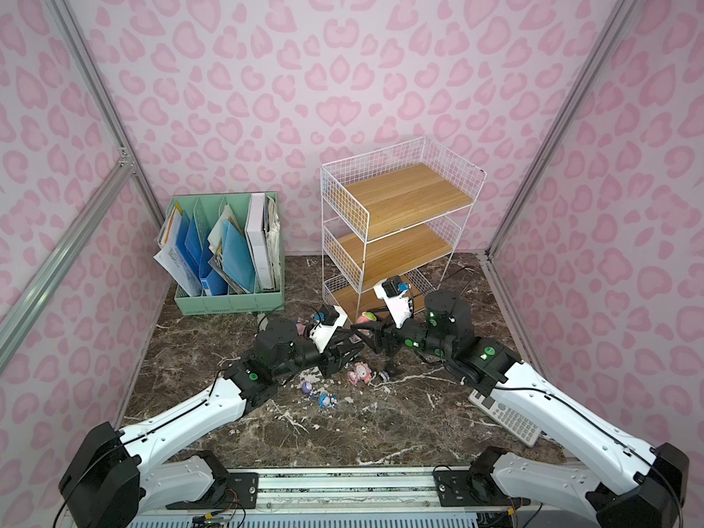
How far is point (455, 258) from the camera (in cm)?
122.2
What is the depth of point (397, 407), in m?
0.87
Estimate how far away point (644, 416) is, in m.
0.71
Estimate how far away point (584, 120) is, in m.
0.84
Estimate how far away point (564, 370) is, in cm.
93.2
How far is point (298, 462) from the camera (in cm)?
79.3
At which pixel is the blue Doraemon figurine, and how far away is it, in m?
(325, 401), 0.859 m
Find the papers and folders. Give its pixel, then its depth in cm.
(233, 259), 95.7 cm
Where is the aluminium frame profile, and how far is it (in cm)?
(42, 289), 63.6 cm
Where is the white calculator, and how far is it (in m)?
(502, 424), 0.820 m
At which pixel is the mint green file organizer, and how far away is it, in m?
(238, 302), 1.031 m
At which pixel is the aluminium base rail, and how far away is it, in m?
(237, 489), 0.747 m
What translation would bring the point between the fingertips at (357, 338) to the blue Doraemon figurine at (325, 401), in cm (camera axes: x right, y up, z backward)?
-6.6, -18.8, -14.6
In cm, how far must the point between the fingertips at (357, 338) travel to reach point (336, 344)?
8.2
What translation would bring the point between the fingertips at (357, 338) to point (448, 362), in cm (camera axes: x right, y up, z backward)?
13.1, -1.2, 16.5
